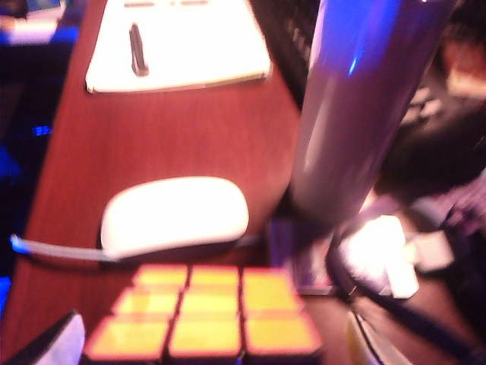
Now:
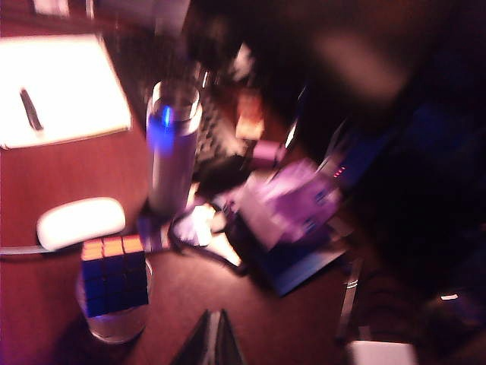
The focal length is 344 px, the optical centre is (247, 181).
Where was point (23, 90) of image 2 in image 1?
[134, 25]
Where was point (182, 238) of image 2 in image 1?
[356, 273]
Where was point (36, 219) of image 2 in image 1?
[108, 200]
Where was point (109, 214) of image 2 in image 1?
[223, 207]
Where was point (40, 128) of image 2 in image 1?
[144, 69]
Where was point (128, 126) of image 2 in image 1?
[266, 73]
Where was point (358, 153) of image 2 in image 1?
out of view
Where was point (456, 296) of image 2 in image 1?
out of view
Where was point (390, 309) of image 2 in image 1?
out of view
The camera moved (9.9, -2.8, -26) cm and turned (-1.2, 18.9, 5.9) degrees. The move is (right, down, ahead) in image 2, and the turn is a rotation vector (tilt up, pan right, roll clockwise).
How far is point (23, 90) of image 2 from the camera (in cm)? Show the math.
Same point in image 1: (134, 25)
Lens distortion: small
Without the rotation = (134, 25) rotated by (1.2, -18.9, -5.9) degrees = (-36, 5)
Parallax in y = 5 - 90 = -85 px
Pixels from centre = 5 - 181 = -176 px
Depth = (focal length * move down - pixels from centre * move ahead) / parallax = (344 * (-2.8) - (-176) * (-26)) / (-85) = (-963.2 - 4576) / (-85) = -5539.2 / (-85) = 65.2 cm
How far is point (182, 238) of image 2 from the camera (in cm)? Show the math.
Same point in image 1: (356, 273)
Lens distortion: small
Without the rotation = (356, 273) rotated by (1.2, -18.9, -5.9) degrees = (247, 256)
Parallax in x = 247 - 182 = 65 px
Pixels from centre = 247 - 247 = 0 px
Depth = (focal length * move right - pixels from centre * move ahead) / parallax = (344 * 9.9 - 0 * (-26)) / 65 = (3405.6 - 0) / 65 = 3405.6 / 65 = 52.4 cm
